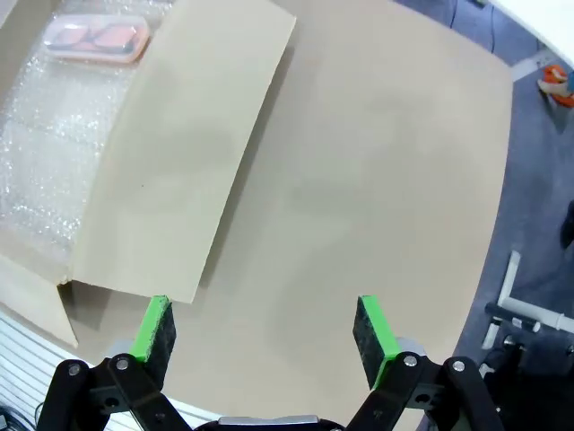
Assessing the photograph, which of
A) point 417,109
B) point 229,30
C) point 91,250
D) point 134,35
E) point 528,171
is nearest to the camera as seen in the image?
point 91,250

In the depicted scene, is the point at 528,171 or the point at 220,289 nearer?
the point at 220,289

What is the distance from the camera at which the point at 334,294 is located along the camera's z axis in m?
0.36

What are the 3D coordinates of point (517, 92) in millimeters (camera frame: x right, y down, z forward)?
(1208, -676, 1300)

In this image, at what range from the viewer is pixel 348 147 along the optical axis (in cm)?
36.0

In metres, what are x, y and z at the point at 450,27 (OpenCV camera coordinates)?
(0.806, -0.960, 1.256)

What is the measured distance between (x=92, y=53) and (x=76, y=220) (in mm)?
208

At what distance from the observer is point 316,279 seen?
357 mm

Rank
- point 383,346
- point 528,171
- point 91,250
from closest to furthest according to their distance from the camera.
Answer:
point 383,346 → point 91,250 → point 528,171

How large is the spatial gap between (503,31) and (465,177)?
165.8 cm

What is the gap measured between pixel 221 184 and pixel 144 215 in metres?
0.08

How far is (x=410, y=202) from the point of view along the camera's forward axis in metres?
0.37

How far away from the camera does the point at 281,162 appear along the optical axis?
0.35 metres

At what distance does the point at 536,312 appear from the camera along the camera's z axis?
1002 mm

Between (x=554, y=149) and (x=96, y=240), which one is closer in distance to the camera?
(x=96, y=240)

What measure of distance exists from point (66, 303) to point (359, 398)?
1.274 feet

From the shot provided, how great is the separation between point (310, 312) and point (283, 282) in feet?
0.15

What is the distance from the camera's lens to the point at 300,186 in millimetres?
355

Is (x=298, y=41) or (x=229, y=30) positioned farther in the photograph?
(x=298, y=41)

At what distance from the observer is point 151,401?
7.4 centimetres

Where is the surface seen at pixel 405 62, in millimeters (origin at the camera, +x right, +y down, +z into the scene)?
(154, -207, 368)

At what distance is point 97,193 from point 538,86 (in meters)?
2.05

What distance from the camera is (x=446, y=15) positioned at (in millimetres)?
1255
